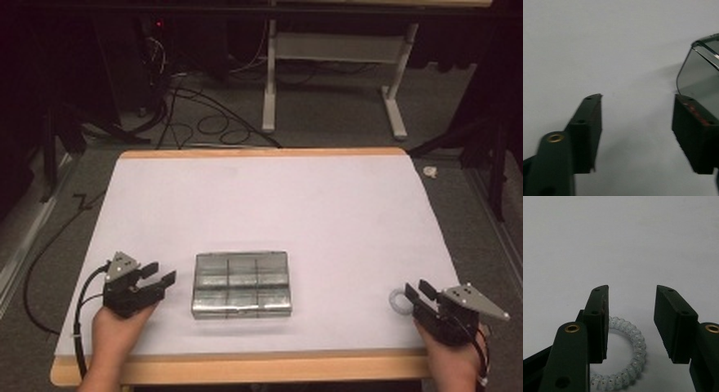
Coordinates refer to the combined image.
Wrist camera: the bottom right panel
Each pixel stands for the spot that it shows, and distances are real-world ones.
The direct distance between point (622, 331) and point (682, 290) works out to 6.9 centimeters.
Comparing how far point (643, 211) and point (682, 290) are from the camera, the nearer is point (682, 290).
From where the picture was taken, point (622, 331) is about 13.2 centimeters away.
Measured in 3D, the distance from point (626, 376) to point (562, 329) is 6.0 centimeters.
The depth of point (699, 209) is 27.5 centimeters.
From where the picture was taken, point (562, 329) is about 6.8 centimeters away.
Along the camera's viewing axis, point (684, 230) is 23.4 centimeters out.
